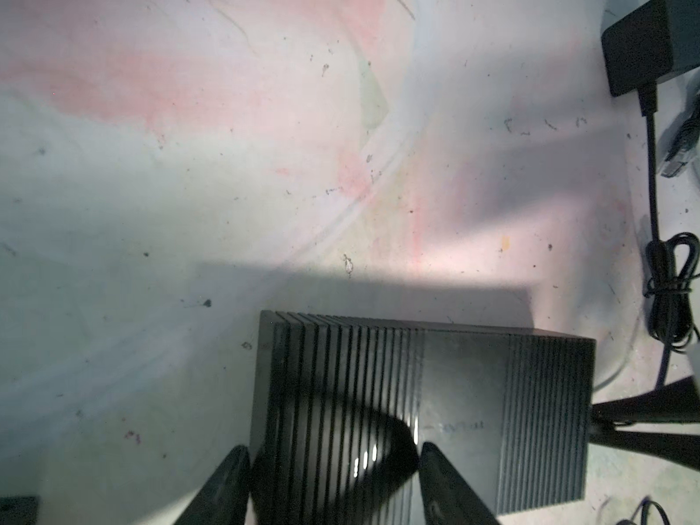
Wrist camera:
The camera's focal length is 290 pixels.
Say the depth of point column 669, row 337. In inches, please. Round it. Format: JSON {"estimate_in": 8}
Distance from point column 344, row 134 to point column 496, row 202? In inches, please. Round it. Format: JSON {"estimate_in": 3}
How far are point column 505, row 85 and point column 662, row 299 from each other? In inches, please. Round it. Format: JSON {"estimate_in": 7}
Please tell me the depth of point column 662, row 299 as seen from the camera. In inches, please. Round it. Format: JSON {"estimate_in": 8}
Which is at less depth: point column 632, row 353 or point column 496, row 202? Format: JSON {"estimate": "point column 496, row 202"}
What distance separates point column 669, row 337 from point column 632, row 353? In inches, please. Round it. Format: JSON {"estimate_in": 1}
